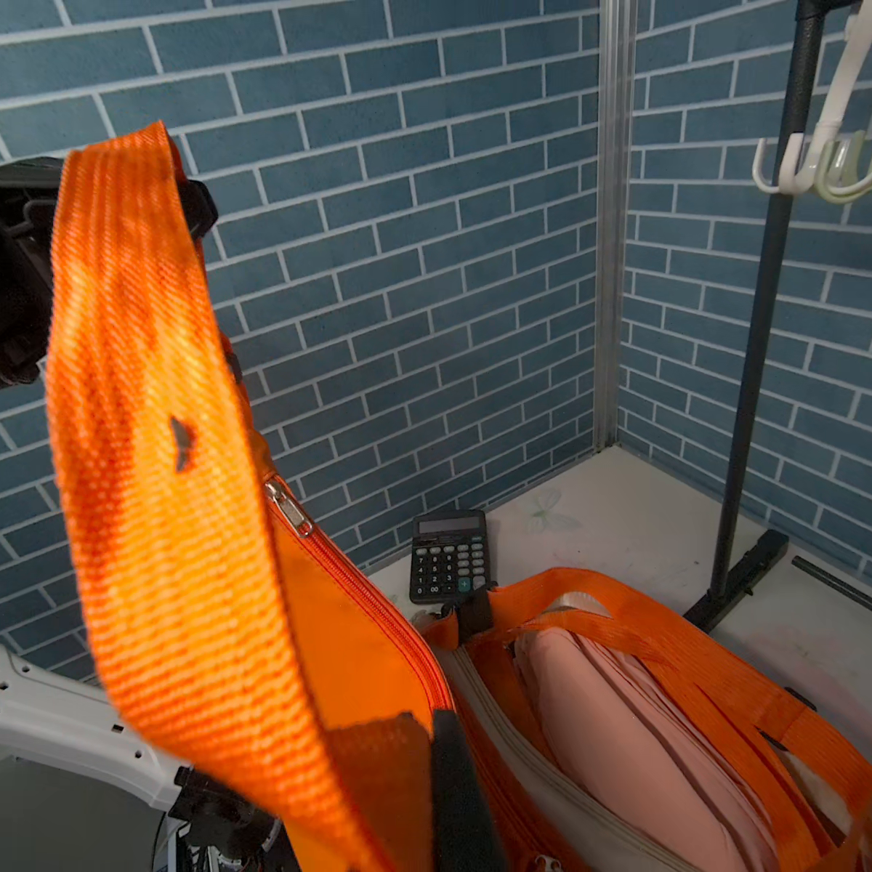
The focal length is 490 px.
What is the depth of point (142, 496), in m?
0.072
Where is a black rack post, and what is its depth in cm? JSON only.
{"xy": [735, 583], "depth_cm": 62.8}
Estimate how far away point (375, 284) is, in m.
0.654
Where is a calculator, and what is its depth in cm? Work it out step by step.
Position in the image: (448, 534)
Edges: (412, 556), (489, 556)
Apparent size = 489 - 412 = 77 px
Real size: about 11.7 cm
Depth = focal length * real size / apparent size = 490 * 11.7 / 77 = 74.5 cm
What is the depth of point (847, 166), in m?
0.342
